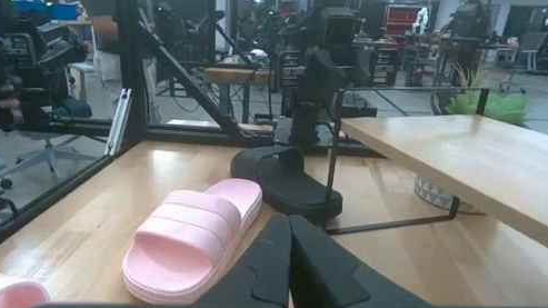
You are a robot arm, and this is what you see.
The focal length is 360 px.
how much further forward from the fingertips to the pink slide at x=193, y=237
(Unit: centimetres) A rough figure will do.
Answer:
Approximately 21 centimetres.
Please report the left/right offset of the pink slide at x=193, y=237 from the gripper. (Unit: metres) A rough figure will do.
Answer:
From here, 0.07 metres left.
